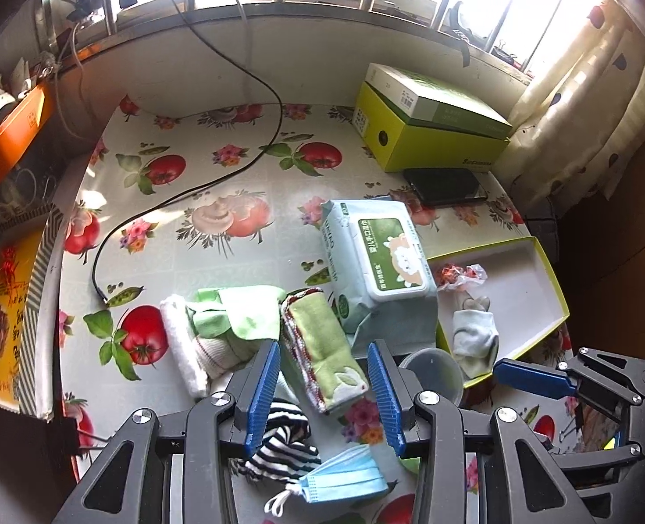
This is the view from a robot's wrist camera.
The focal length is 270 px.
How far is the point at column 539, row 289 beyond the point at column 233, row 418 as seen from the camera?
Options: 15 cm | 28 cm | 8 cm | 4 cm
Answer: 28 cm
